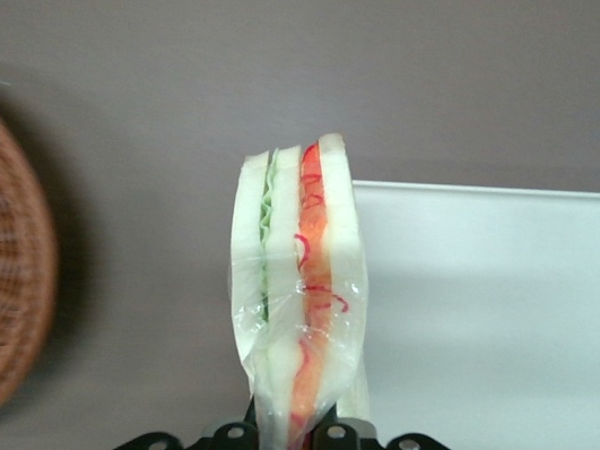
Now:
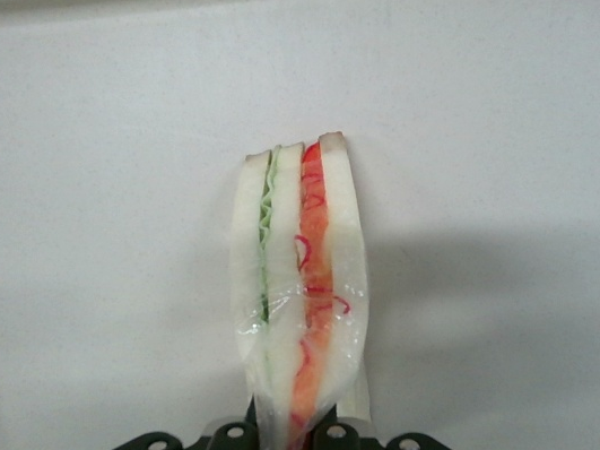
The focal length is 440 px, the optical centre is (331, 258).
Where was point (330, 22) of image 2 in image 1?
[541, 214]
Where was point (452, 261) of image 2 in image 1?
[581, 352]
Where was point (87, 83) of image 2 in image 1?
[402, 225]
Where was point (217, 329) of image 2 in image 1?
[440, 372]
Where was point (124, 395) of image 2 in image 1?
[375, 404]
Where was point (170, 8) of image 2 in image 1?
[457, 194]
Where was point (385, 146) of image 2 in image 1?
[557, 284]
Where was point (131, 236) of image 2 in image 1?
[404, 312]
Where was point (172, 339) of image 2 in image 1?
[412, 374]
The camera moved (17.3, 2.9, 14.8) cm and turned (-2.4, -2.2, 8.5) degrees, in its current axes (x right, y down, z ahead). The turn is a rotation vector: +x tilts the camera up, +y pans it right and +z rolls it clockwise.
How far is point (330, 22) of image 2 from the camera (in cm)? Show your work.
Match in image 1: (541, 214)
Lens distortion: small
Corrected for the turn = (541, 214) rotated by (2.4, 2.2, -8.5) degrees = (553, 162)
Parallax in x = 553 - 330 = 223 px
Pixels from centre = 553 - 331 = 222 px
Depth = (focal length * move right - pixels from centre * move ahead) / parallax = (440 * 17.3 - 222 * 14.8) / 223 = (7612 - 3285.6) / 223 = 4326.4 / 223 = 19.4 cm
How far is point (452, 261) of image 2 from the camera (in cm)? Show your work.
Match in image 1: (581, 352)
Lens distortion: small
Corrected for the turn = (581, 352) rotated by (2.4, 2.2, -8.5) degrees = (612, 295)
Parallax in x = 612 - 452 = 160 px
Pixels from centre = 612 - 331 = 281 px
Depth = (focal length * move right - pixels from centre * move ahead) / parallax = (440 * 17.3 - 281 * 14.8) / 160 = (7612 - 4158.8) / 160 = 3453.2 / 160 = 21.6 cm
